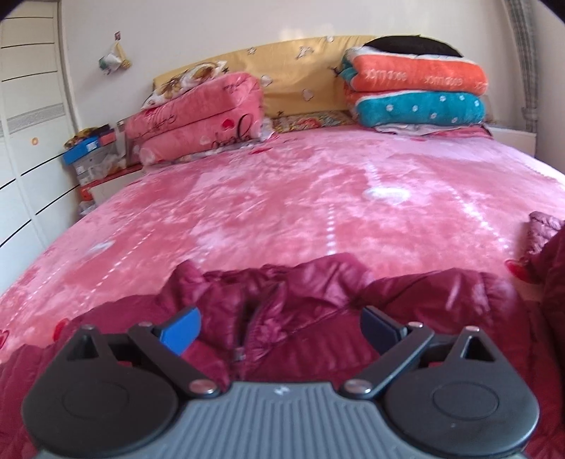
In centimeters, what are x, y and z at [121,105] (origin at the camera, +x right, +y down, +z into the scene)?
(-111.0, -96.8, 134.2)

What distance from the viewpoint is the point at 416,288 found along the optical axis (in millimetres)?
153

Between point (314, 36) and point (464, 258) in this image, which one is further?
point (314, 36)

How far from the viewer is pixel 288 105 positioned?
1.275 m

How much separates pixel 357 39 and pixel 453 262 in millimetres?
1491

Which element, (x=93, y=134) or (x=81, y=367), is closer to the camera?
(x=81, y=367)

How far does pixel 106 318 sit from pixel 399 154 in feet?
2.258

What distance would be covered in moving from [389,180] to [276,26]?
1348 millimetres

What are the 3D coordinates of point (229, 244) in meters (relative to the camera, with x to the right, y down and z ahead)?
(-0.073, -0.003, 0.345)

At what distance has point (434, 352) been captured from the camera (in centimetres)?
7.5

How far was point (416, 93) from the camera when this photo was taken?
83.3 cm

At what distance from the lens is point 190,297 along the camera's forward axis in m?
0.194

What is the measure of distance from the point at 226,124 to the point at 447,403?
108.4cm

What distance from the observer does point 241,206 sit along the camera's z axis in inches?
17.77

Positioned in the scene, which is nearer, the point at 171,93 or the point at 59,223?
the point at 171,93

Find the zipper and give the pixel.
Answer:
(239, 355)

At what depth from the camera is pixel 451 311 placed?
0.444 feet

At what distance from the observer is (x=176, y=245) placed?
1.238 ft
